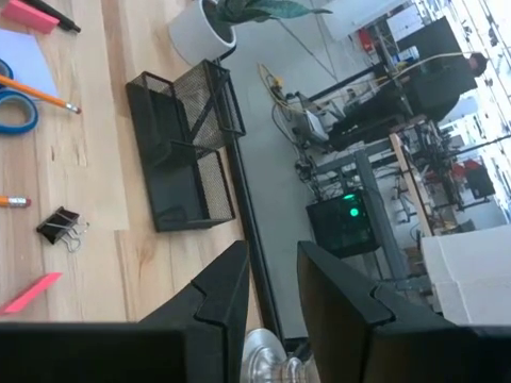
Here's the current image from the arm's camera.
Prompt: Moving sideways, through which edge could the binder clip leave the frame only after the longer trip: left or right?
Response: right

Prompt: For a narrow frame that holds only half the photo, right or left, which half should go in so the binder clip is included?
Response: left

